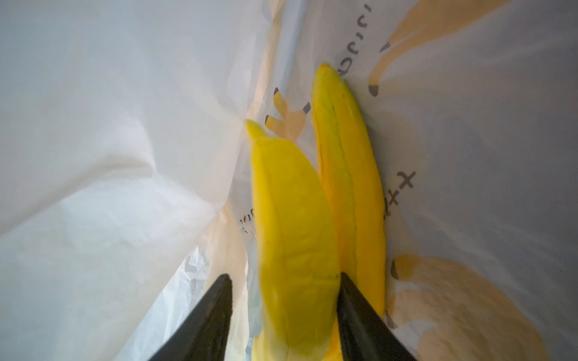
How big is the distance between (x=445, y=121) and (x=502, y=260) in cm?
5.0

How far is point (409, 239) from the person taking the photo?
0.096 meters

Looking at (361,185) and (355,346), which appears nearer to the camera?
(355,346)

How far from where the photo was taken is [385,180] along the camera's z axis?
0.342 ft

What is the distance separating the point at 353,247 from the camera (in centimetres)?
9.2

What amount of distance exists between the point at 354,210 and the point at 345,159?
22 mm

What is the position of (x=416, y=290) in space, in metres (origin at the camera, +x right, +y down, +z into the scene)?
(0.062, 0.050, 0.094)

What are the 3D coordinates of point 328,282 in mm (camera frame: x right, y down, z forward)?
(17, 39, 78)

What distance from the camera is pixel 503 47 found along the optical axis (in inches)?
2.58

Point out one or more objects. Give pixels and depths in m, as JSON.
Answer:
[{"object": "yellow banana", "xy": [290, 234], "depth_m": 0.077}]

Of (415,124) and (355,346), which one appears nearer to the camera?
(355,346)

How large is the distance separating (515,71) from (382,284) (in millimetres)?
91

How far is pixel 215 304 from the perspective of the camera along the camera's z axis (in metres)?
0.078

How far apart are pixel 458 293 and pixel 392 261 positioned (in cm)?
2.6

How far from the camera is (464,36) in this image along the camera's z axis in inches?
2.86

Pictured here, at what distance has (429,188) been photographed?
8.7 centimetres

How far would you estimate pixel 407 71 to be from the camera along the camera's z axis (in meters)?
0.090
